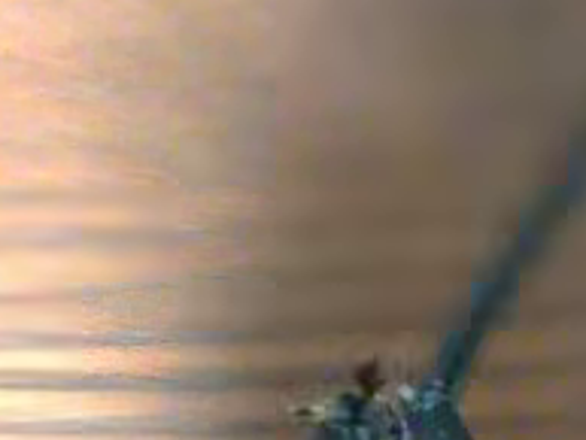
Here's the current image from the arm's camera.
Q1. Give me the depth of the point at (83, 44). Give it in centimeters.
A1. 15.7

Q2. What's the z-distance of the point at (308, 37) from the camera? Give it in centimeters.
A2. 15.0

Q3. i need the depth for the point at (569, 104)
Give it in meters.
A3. 0.141

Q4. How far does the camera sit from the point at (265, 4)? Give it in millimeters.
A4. 152

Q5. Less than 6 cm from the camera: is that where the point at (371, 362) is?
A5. No

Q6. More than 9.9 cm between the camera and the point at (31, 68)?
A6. Yes

